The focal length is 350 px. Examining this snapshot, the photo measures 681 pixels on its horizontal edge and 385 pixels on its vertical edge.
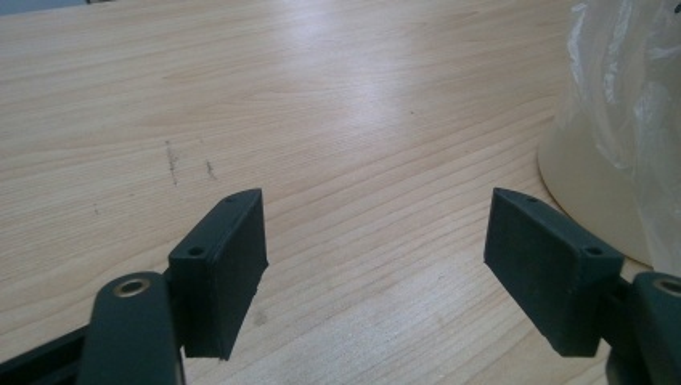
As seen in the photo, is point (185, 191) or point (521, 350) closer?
point (521, 350)

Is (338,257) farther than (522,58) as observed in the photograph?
No

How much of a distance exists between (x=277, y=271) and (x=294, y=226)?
28 millimetres

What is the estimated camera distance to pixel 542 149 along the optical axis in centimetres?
21.9

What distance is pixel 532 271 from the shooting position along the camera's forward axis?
0.083 meters

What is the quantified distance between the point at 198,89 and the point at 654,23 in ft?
0.863

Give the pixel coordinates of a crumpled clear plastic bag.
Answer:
[635, 103]

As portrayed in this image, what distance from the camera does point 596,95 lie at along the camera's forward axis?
0.491 feet

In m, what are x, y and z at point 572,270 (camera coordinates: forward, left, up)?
(0.070, -0.047, -0.016)

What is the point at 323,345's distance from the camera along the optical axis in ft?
0.491

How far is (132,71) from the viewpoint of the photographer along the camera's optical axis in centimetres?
27.9

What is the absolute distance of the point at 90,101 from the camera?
0.252m

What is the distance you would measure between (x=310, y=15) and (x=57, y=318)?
0.325m

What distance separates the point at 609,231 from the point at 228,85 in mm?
263

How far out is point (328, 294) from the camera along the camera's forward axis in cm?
16.5

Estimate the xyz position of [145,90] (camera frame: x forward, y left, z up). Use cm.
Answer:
(26.3, 14.7, 7.7)

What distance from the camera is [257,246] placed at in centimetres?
9.4
